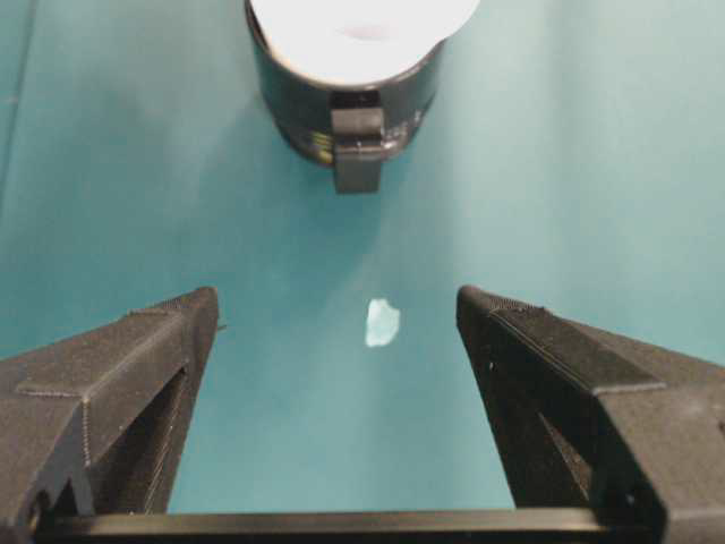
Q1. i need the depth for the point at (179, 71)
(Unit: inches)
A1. It's about 12.4 inches away.

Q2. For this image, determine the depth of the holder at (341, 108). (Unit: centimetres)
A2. It's about 23.6 centimetres away.

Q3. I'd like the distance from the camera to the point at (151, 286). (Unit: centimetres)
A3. About 28.2 centimetres from the camera.

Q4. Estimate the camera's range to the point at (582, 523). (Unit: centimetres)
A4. It's roughly 8.9 centimetres from the lens.

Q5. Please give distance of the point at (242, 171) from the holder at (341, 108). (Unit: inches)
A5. Around 3.0 inches, point to point.

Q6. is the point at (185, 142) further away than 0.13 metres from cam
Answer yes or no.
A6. Yes

